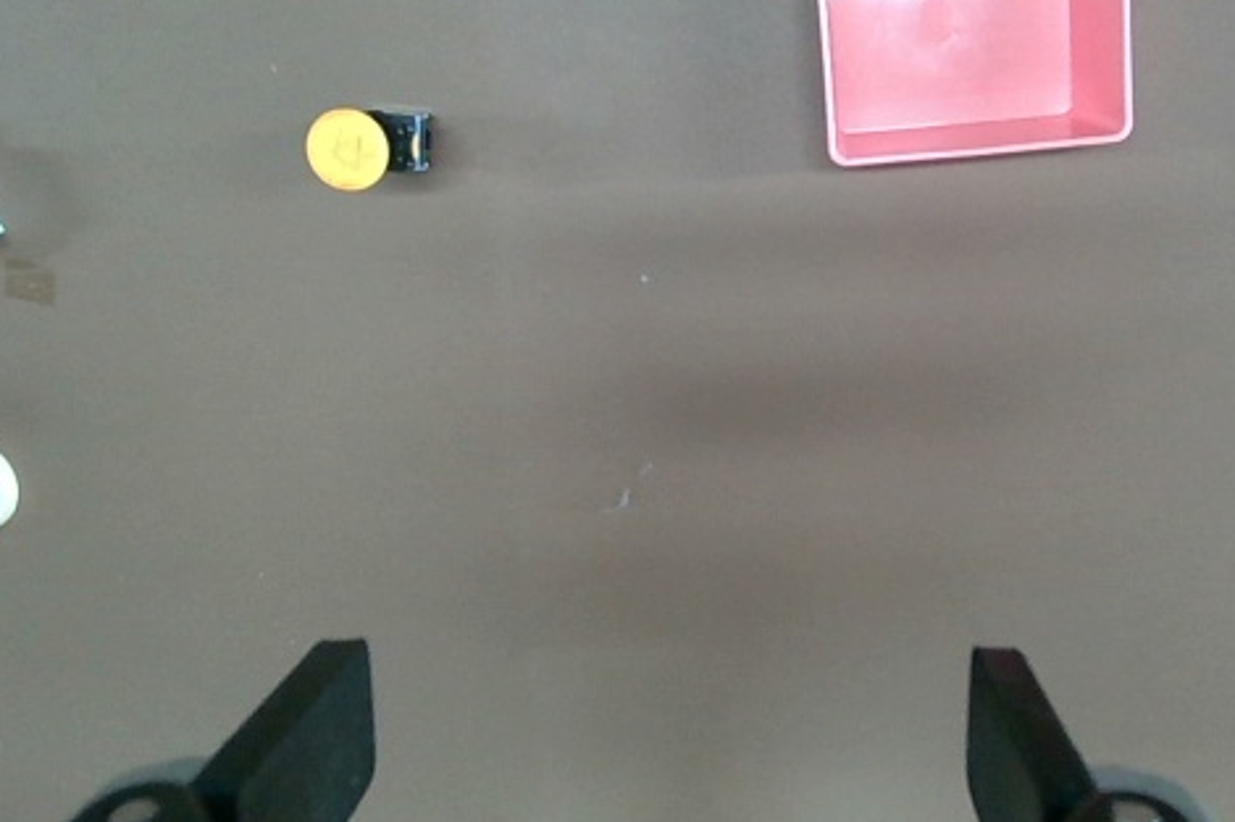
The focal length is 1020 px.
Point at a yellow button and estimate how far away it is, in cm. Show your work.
Pixel: (348, 148)
Edge pixels: (348, 108), (348, 190)
Apparent size = 190 − 108 = 82 px
True size ≈ 3.8 cm
Distance = focal length × true size ÷ apparent size = 1020 × 3.8 ÷ 82 = 47.3 cm
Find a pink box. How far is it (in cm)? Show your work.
Pixel: (978, 30)
Edge pixels: (822, 48), (1128, 20)
Apparent size = √((1128 − 822)² + (48 − 20)²) = 307 px
True size ≈ 15.3 cm
Distance = focal length × true size ÷ apparent size = 1020 × 15.3 ÷ 307 = 50.8 cm
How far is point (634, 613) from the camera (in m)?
0.619
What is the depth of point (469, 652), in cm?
62.7
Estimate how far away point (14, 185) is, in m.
0.563
